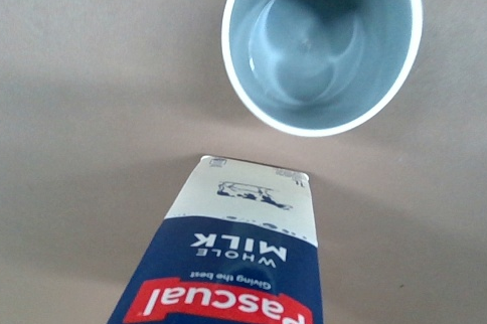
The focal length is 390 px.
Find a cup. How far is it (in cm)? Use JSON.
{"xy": [319, 47], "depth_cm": 24.5}
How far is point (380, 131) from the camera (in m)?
0.262
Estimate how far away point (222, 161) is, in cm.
23.6
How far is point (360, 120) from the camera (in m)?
0.163
